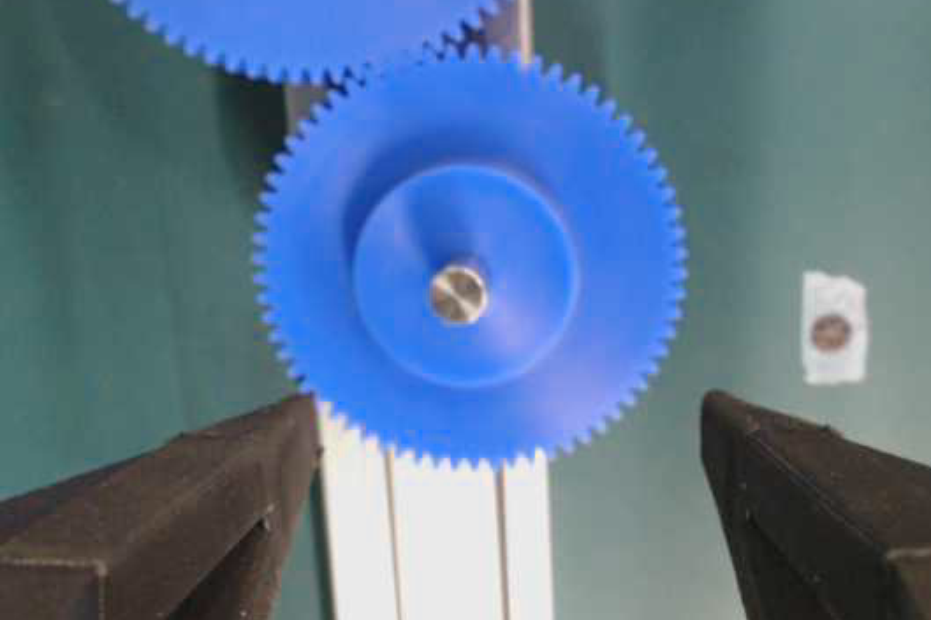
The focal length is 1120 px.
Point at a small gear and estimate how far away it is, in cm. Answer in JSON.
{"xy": [470, 254], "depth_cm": 24.9}
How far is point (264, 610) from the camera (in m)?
0.145
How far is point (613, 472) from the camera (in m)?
0.331
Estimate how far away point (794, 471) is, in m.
0.122
